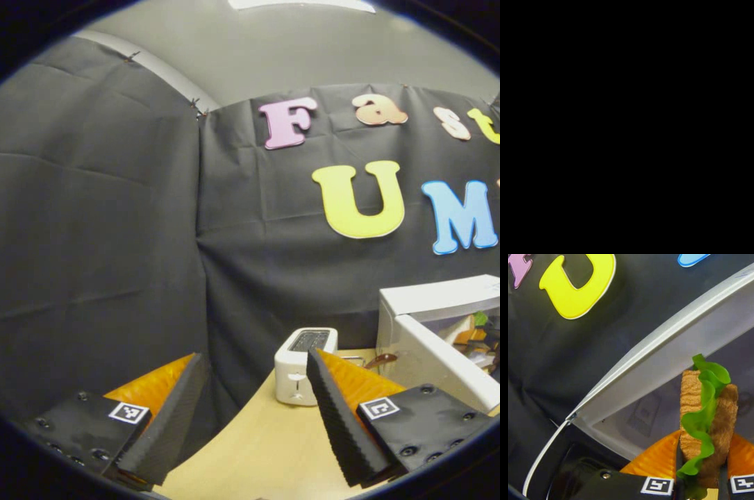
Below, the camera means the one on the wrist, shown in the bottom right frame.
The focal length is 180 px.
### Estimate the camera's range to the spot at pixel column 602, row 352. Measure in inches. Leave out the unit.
22.3

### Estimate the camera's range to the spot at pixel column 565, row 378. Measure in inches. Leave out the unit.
25.6

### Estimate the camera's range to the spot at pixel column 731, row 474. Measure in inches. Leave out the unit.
2.7

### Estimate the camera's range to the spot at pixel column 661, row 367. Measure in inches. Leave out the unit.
4.8

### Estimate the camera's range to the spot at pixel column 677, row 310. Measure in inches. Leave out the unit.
16.3

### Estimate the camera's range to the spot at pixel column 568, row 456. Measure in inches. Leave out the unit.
6.6

